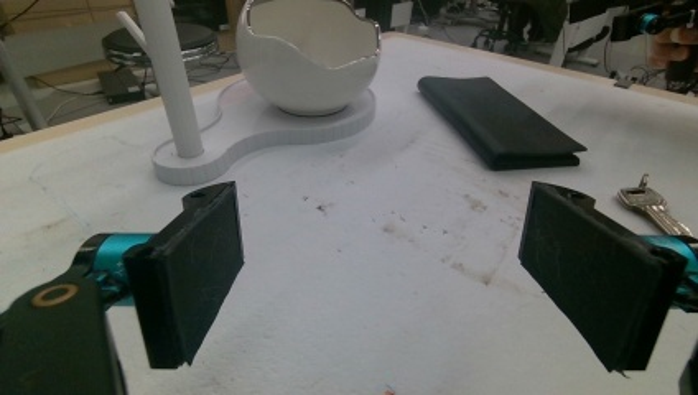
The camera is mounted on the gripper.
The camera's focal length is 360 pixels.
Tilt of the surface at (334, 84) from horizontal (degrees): 73
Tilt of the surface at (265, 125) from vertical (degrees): 89
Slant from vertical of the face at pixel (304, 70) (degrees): 10
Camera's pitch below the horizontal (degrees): 37
